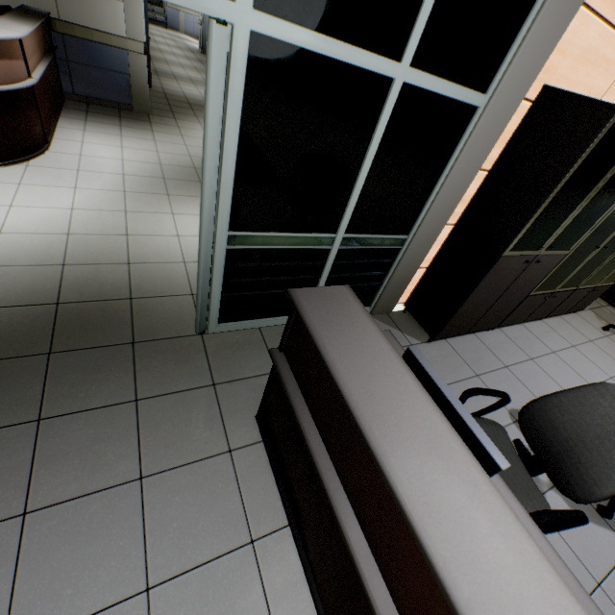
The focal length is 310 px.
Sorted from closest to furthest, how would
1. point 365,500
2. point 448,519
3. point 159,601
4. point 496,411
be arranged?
point 448,519 → point 365,500 → point 159,601 → point 496,411

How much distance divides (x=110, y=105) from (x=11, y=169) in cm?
328

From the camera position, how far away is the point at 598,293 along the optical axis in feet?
14.4

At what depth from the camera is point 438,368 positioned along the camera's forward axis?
9.96 ft

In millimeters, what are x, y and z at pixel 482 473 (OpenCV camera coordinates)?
(546, 516, 958)

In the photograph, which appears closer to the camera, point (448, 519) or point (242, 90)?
point (448, 519)

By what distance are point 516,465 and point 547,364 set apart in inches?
95.9

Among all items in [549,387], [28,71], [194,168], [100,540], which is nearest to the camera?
[100,540]

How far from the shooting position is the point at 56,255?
109 inches

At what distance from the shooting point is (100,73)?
5.55 meters

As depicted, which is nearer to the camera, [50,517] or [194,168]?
[50,517]

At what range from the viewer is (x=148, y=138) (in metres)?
5.30

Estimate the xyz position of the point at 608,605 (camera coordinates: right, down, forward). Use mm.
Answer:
(1851, 1834, 1890)

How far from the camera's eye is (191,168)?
4.89 m

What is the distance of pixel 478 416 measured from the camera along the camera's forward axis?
1937 millimetres

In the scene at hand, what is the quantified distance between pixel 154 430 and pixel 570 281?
4494 millimetres

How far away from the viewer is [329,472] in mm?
1257

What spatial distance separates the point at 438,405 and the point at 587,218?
8.80 feet

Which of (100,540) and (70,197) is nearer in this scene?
(100,540)

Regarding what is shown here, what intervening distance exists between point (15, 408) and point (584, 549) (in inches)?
149

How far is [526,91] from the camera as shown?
2117 mm

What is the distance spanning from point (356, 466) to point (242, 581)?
1.01 meters

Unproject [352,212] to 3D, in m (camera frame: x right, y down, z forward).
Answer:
(0.34, -0.72, 2.33)
